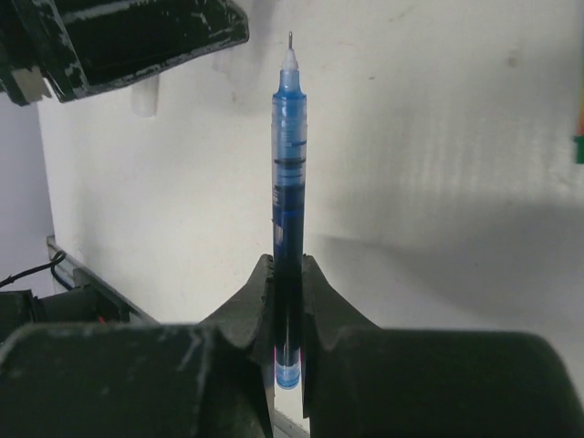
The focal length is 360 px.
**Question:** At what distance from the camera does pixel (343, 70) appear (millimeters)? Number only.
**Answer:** 152

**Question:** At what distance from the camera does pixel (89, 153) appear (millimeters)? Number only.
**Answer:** 415

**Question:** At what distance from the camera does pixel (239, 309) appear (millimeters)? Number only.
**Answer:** 88

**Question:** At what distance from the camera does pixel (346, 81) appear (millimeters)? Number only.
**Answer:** 151

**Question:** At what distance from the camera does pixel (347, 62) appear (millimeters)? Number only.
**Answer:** 150

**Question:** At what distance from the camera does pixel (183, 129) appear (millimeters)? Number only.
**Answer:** 253

